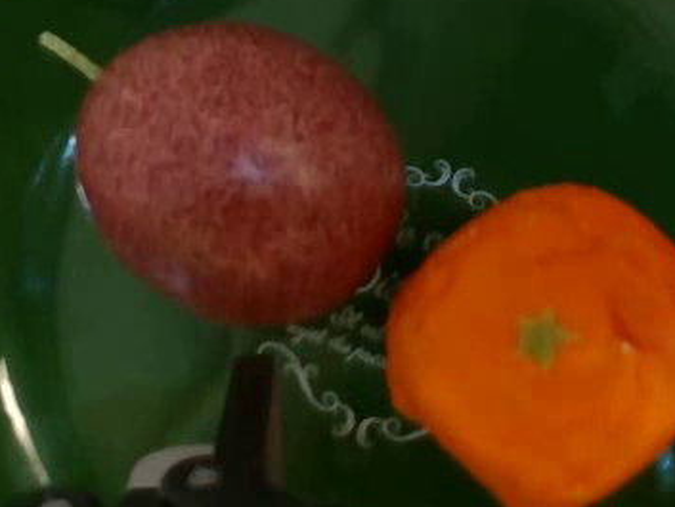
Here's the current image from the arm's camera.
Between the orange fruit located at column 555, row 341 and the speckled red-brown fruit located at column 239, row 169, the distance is 63 mm.
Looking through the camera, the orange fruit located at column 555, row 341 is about 205 mm away.
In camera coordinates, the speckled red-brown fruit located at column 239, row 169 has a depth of 204 mm.
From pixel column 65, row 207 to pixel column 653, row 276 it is 132 mm.
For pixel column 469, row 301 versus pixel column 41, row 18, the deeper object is pixel column 41, row 18.
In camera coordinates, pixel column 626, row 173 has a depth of 248 mm.
